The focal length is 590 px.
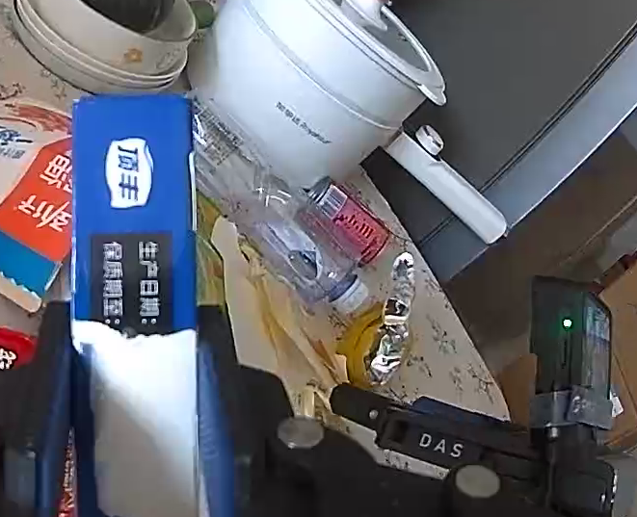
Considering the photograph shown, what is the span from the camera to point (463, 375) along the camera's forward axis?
63.9 cm

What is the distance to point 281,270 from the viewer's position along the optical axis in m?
0.519

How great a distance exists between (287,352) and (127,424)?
0.288 meters

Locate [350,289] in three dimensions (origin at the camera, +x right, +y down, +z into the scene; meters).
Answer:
(0.028, 0.027, 0.513)

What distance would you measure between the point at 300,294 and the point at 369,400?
213 millimetres

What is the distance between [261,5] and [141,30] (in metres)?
0.119

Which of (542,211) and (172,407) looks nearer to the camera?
(172,407)

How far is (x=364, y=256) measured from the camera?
22.85 inches

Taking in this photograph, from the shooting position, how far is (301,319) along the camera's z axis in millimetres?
452

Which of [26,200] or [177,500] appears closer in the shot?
[177,500]

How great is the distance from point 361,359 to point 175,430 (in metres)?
0.374

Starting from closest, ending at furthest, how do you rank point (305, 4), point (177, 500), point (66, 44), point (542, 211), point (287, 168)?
point (177, 500) < point (66, 44) < point (305, 4) < point (287, 168) < point (542, 211)

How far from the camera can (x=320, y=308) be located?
1.717ft

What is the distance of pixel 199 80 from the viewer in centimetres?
55.5

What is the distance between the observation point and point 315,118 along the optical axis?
1.758 ft

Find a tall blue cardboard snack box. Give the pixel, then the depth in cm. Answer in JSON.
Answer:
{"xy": [134, 243], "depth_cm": 10.5}

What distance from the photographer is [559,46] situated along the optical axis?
72.7cm

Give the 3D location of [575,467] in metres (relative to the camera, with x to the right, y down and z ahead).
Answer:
(0.122, 0.094, 0.239)
